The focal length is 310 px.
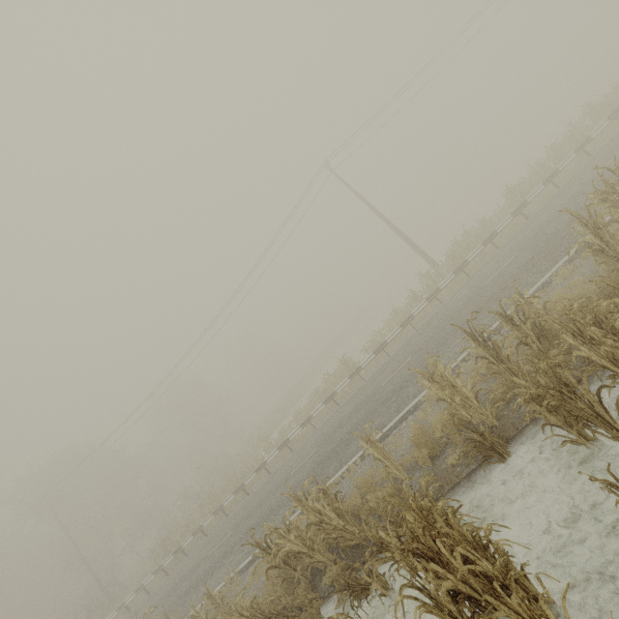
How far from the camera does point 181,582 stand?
14891 millimetres

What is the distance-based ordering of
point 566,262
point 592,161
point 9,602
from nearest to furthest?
1. point 566,262
2. point 592,161
3. point 9,602

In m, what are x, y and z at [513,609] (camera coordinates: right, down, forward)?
(2.20, 3.25, 3.35)

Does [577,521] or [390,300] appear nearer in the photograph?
[577,521]

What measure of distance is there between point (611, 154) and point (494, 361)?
12.7 m

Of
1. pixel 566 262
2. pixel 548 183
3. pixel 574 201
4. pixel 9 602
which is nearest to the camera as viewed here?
pixel 566 262

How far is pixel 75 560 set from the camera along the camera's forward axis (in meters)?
32.8

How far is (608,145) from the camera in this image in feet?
45.3

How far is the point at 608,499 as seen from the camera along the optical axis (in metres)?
4.06

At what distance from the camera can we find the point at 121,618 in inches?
866

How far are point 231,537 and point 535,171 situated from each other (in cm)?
2534

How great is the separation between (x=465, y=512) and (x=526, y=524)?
3.58ft

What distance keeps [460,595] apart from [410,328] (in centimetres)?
1566

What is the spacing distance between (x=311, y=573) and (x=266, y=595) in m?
1.24

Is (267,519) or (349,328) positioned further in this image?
(349,328)

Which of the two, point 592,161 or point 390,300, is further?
point 390,300
